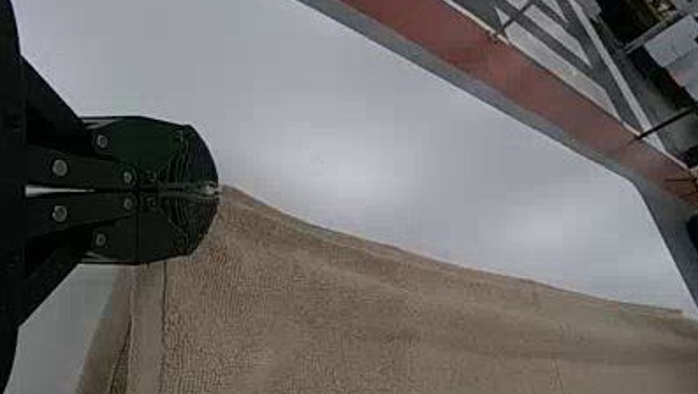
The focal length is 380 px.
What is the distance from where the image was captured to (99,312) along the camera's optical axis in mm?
219

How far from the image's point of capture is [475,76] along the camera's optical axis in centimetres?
270.7

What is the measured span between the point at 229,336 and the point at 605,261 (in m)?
0.591

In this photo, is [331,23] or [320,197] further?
[331,23]

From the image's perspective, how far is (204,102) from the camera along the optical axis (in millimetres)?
310

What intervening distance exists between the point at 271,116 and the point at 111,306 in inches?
7.67

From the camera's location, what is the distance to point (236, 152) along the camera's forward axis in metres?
0.308

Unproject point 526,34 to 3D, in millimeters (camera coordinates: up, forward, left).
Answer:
(1740, 4031, -1897)

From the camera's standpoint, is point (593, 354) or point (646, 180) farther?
point (646, 180)

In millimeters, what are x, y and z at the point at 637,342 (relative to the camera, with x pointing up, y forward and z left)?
(-192, 507, -382)

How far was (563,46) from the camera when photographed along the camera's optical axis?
4.763 metres

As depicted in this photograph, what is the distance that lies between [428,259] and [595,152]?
3.877m

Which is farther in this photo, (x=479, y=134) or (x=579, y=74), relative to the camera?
(x=579, y=74)

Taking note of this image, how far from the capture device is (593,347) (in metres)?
0.450

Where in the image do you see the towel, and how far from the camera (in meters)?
[341,324], 0.284 meters

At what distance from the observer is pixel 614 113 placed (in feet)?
15.352

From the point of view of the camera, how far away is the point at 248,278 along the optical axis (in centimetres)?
25.9
